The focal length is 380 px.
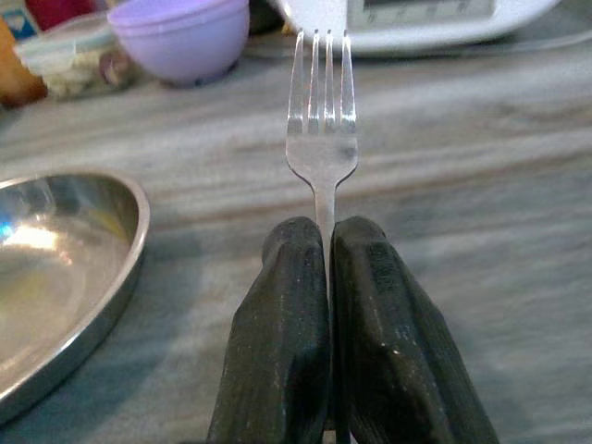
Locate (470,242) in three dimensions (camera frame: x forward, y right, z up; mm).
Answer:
(158, 73, -11)

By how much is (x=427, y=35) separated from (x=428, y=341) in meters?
0.326

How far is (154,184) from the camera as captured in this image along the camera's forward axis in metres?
0.241

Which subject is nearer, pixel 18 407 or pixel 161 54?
pixel 18 407

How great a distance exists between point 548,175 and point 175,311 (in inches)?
7.40

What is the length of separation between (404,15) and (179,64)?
211 millimetres

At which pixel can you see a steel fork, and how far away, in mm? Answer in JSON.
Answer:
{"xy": [321, 121], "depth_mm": 134}

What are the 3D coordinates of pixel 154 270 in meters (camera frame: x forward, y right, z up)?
(0.176, -0.067, -0.025)

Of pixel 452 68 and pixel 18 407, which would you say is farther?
pixel 452 68

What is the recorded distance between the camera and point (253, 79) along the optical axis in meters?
0.371

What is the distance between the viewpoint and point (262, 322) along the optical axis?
6.2cm

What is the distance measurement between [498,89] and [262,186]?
0.188 metres

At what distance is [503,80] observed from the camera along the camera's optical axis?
0.280 meters

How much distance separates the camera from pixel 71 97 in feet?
1.383

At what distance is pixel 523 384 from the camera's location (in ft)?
0.367

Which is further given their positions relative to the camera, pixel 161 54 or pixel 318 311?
pixel 161 54

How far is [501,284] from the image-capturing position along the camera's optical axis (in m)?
0.140

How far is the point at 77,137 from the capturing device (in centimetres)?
33.2
